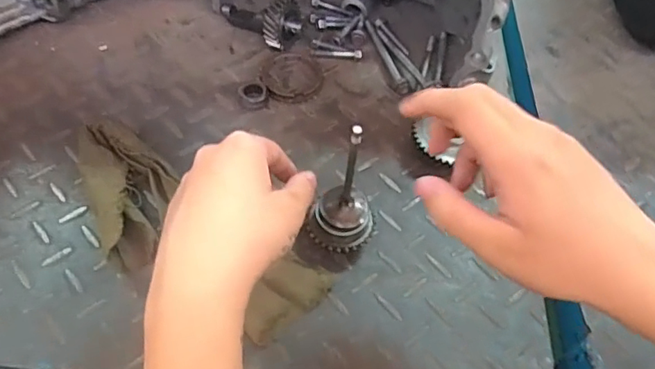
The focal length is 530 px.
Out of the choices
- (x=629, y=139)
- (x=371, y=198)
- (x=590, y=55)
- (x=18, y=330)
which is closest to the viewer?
(x=18, y=330)

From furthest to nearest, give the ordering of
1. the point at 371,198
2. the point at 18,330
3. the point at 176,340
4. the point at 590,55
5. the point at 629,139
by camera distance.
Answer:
the point at 590,55
the point at 629,139
the point at 371,198
the point at 18,330
the point at 176,340

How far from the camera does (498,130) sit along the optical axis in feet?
0.86

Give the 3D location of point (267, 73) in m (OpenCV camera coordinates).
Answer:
(-0.060, -0.110, 0.529)

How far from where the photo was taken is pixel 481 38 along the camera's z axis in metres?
0.45

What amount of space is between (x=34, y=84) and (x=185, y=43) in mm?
149

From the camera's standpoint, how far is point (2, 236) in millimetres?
422

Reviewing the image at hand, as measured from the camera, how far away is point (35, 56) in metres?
0.53

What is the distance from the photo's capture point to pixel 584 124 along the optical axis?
51.6 centimetres

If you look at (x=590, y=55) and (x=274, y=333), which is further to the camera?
(x=590, y=55)

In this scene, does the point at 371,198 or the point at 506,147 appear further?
the point at 371,198

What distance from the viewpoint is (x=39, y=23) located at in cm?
54.7

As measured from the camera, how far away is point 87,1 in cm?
56.0

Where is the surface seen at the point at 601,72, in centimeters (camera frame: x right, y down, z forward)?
(29.3, -12.0, 56.9)

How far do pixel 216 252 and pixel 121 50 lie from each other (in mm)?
353

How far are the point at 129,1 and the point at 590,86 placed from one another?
497 mm

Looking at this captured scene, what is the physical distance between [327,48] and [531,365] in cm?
34.8

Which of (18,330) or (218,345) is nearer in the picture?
(218,345)

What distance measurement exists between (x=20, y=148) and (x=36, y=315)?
0.532 ft

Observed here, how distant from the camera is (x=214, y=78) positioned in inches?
20.61

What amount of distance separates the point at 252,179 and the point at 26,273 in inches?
8.84

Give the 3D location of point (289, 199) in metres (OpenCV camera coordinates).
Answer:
(-0.022, 0.009, 0.312)

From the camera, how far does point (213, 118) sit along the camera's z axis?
49.6 centimetres
